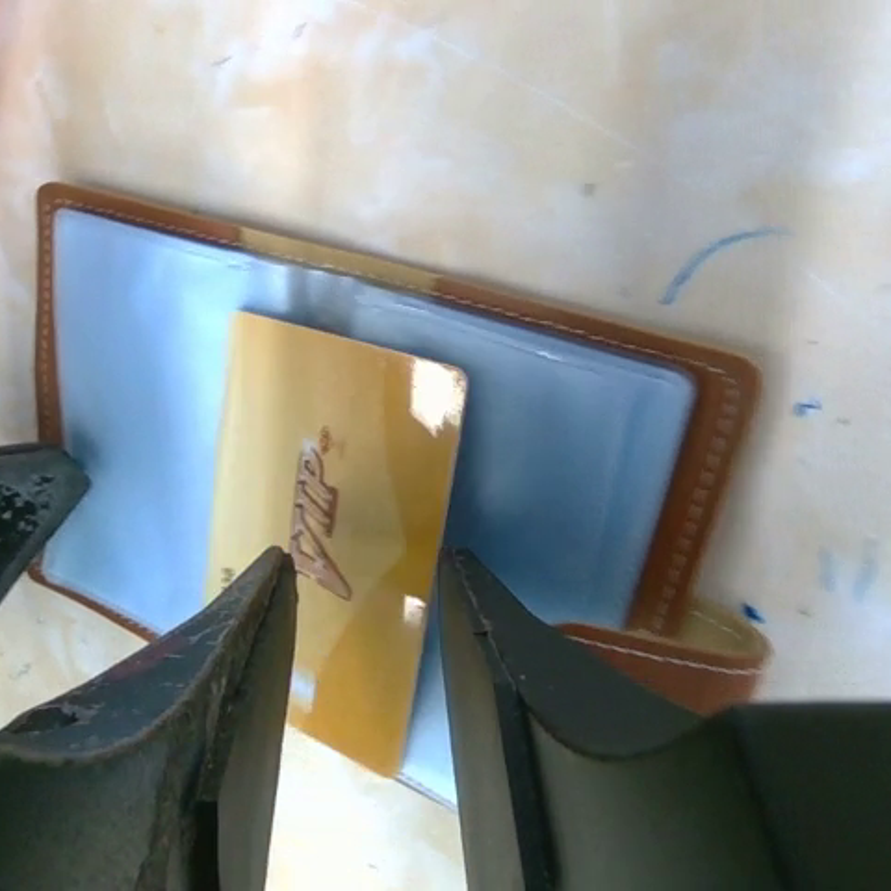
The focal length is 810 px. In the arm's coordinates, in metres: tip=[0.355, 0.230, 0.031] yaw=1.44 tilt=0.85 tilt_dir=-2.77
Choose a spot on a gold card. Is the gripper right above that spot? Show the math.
Gold card: at (340, 409)
Where the gripper would land: (381, 556)
Offset right in the picture ≈ -0.009 m
Offset up in the picture ≈ 0.027 m
Picture right, in the arm's axes = (cos(yaw), sin(yaw)) = (cos(1.44), sin(1.44)) = (0.130, 0.991)
Picture up, in the arm's axes = (-sin(yaw), cos(yaw)) = (-0.991, 0.130)
Move = offset right * picture right + offset up * picture up = -0.009 * (0.130, 0.991) + 0.027 * (-0.991, 0.130) = (-0.028, -0.005) m
Target = tip + move = (0.355, 0.230) + (-0.028, -0.005) = (0.327, 0.225) m
Distance to move = sqrt((-0.028)^2 + (-0.005)^2) = 0.028 m
Lined up (within 0.02 m)? 0.028 >= 0.02, so no
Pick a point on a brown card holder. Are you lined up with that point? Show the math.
Brown card holder: at (689, 648)
Where the gripper would land: (381, 556)
Offset right in the picture ≈ 0.055 m
Offset up in the picture ≈ -0.011 m
Picture right, in the arm's axes = (cos(yaw), sin(yaw)) = (cos(1.44), sin(1.44)) = (0.130, 0.991)
Picture up, in the arm's axes = (-sin(yaw), cos(yaw)) = (-0.991, 0.130)
Move = offset right * picture right + offset up * picture up = 0.055 * (0.130, 0.991) + (-0.011) * (-0.991, 0.130) = (0.018, 0.053) m
Target = tip + move = (0.355, 0.230) + (0.018, 0.053) = (0.373, 0.283) m
Distance to move = sqrt(0.018^2 + 0.053^2) = 0.056 m
Lined up (within 0.02 m)? 0.056 >= 0.02, so no
